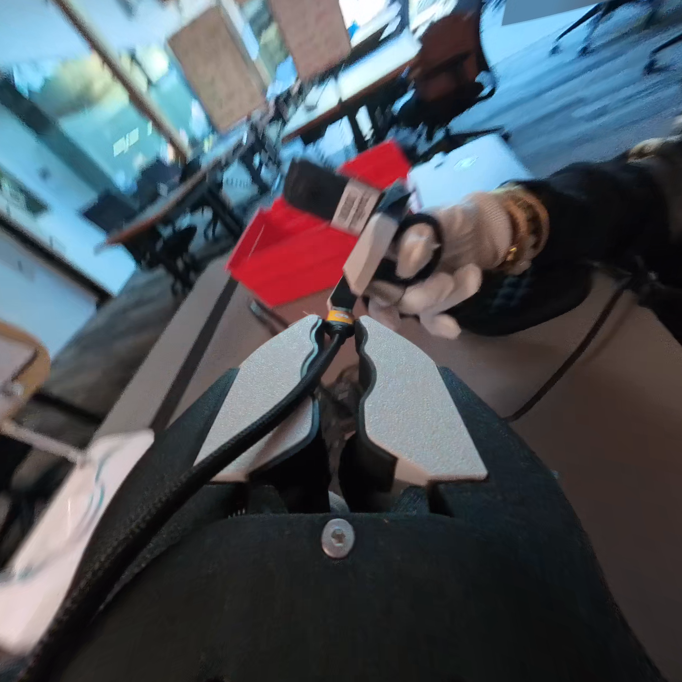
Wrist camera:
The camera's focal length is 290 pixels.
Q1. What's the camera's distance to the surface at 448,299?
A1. 0.22 meters.

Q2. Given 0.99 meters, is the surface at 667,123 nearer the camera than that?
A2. No.

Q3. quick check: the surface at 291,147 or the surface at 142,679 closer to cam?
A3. The surface at 142,679.

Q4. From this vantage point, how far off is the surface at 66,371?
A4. 3.08 meters.

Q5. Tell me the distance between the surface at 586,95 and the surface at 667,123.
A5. 0.74 meters.

